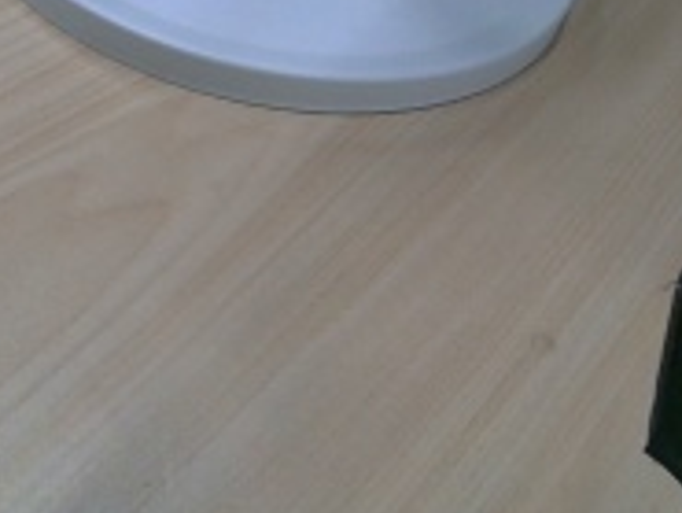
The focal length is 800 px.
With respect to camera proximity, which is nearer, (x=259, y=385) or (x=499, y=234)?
(x=259, y=385)

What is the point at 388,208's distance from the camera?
0.204 metres

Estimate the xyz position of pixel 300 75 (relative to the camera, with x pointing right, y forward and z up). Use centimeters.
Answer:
(-1.1, 20.8, 4.7)

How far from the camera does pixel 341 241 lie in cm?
19.3

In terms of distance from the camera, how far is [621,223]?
0.224m

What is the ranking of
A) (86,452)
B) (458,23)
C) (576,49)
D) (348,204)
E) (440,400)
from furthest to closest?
(576,49) → (458,23) → (348,204) → (440,400) → (86,452)

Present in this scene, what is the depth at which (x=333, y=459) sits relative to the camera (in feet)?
0.522

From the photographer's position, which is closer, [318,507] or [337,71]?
[318,507]

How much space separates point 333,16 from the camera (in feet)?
0.747

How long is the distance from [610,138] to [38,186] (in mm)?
161

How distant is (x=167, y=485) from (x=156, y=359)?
0.086ft

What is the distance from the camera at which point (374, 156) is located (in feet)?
0.698

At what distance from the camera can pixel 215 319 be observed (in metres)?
0.170

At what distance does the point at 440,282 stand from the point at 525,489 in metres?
0.050

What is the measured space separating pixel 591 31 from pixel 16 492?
0.228 metres

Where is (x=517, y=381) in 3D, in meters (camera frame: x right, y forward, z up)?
(0.037, 0.183, -0.027)

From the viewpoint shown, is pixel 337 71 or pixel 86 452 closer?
pixel 86 452

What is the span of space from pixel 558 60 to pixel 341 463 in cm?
15.8

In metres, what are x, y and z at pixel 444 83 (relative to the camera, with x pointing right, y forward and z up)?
(0.027, 0.226, 0.047)

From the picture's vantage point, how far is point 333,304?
0.595ft

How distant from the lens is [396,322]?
18.3 centimetres

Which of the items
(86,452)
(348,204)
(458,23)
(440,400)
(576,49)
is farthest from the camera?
(576,49)

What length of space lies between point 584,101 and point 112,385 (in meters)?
0.168
